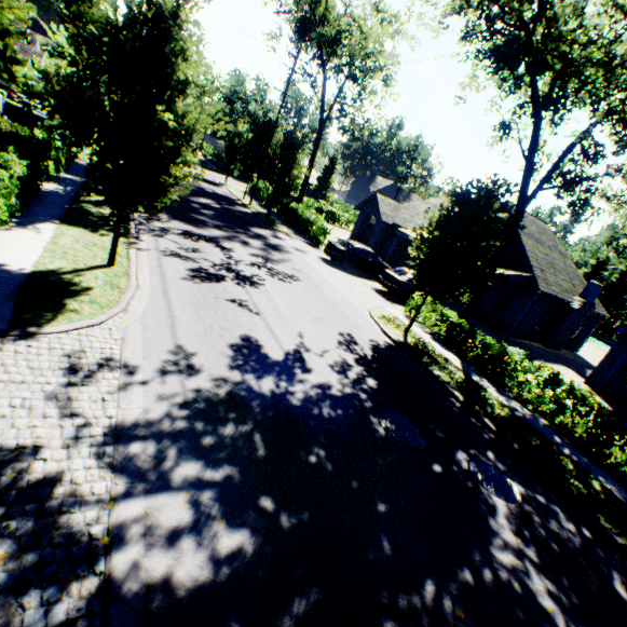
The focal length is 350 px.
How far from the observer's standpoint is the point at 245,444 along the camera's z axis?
18.1ft

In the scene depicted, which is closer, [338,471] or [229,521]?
[229,521]

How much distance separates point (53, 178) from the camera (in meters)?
14.2

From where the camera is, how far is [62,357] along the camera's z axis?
557cm

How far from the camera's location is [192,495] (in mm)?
4357

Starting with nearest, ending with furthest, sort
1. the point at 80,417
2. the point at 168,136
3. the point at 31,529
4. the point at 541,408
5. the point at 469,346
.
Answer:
the point at 31,529, the point at 80,417, the point at 168,136, the point at 541,408, the point at 469,346

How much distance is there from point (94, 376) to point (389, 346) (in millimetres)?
9260

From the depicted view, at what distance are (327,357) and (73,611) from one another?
7187mm

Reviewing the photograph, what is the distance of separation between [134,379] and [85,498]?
2253 mm

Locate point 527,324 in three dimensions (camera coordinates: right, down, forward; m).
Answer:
(14.15, 0.73, 23.20)

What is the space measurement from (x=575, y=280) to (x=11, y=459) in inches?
1262

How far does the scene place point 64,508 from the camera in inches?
143

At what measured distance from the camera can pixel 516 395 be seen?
12993mm

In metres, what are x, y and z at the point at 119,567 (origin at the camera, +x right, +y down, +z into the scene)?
(-1.95, 2.54, 3.38)

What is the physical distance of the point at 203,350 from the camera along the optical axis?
7453 mm

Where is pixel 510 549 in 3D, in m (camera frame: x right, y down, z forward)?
(3.29, 3.95, 5.77)

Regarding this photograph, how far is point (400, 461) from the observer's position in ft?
22.1

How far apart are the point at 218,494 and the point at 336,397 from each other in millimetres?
3820

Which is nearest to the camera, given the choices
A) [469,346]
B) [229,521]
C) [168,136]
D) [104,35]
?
[229,521]

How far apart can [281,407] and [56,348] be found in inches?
159

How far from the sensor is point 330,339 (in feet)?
35.5

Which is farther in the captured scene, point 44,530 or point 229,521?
point 229,521

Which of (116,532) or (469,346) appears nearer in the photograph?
(116,532)
